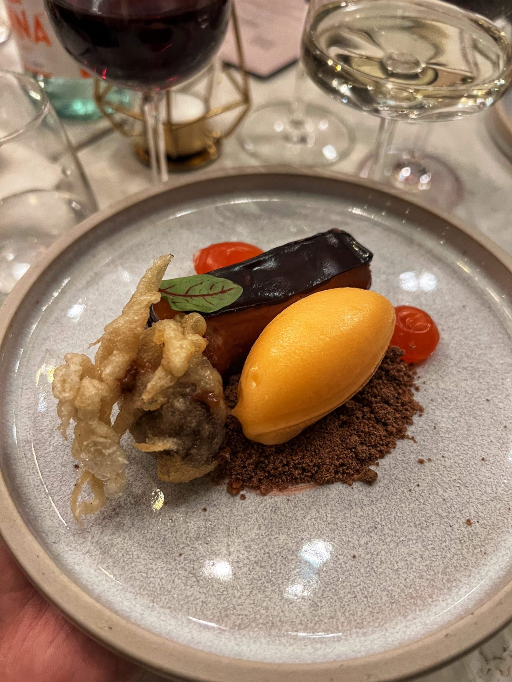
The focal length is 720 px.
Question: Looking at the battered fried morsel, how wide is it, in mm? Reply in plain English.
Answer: roughly 63 mm

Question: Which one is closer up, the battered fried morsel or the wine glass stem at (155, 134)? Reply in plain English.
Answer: The battered fried morsel is closer.

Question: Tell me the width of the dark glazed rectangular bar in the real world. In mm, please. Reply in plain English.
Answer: It measures about 24 mm.

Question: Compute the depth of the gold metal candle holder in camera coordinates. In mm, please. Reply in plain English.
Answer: Approximately 446 mm.

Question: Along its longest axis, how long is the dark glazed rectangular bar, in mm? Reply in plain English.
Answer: Around 92 mm long.

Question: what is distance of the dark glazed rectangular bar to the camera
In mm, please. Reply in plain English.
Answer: Estimated at 298 mm.

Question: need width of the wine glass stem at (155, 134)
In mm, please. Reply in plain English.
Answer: roughly 10 mm

